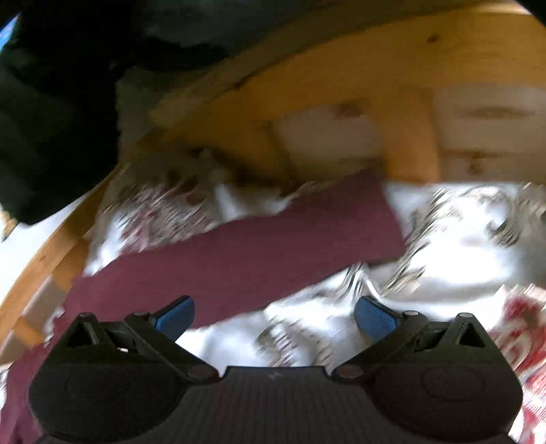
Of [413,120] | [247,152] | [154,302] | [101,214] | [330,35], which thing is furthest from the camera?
[101,214]

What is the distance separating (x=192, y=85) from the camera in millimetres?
261

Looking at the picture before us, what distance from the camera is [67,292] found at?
1.283 feet

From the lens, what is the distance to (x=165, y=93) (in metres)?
0.265

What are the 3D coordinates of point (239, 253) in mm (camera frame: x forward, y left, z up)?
(222, 33, -14)

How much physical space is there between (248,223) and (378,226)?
0.118 metres

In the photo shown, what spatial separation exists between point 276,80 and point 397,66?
111 millimetres

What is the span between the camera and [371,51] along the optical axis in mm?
130

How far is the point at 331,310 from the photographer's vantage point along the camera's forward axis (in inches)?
5.78

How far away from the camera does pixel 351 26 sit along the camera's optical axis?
12.1cm

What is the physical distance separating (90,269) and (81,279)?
2.8 centimetres

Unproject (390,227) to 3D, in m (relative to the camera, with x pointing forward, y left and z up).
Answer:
(0.169, -0.082, 0.007)

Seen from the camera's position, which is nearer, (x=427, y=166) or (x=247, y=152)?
(x=427, y=166)

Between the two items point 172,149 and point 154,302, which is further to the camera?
point 172,149

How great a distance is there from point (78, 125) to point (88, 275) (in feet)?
0.825

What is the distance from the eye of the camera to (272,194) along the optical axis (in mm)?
268

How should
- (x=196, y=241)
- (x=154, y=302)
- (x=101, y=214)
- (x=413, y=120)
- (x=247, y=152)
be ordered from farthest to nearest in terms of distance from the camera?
(x=101, y=214) > (x=247, y=152) > (x=196, y=241) > (x=154, y=302) > (x=413, y=120)

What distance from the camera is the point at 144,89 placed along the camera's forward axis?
24.8 cm

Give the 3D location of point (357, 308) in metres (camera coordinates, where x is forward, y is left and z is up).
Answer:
(0.127, -0.044, -0.038)

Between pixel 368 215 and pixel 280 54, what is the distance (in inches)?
5.97

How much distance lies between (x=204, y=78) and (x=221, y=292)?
0.773 ft

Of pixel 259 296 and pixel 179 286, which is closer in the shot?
pixel 259 296

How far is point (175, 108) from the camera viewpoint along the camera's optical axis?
1.030ft
